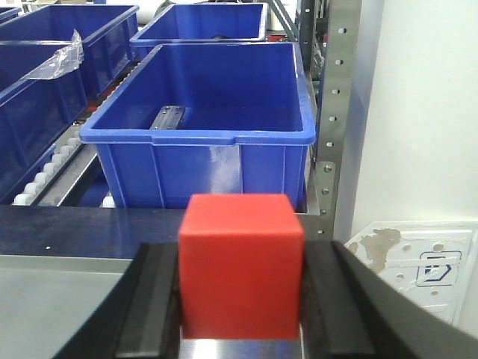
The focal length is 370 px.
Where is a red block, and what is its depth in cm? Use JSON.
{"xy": [241, 241], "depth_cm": 9.4}
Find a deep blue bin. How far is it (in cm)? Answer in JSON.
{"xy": [188, 22], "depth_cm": 128.7}
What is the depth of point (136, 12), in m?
1.308
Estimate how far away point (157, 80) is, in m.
0.846
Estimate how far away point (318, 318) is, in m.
0.082
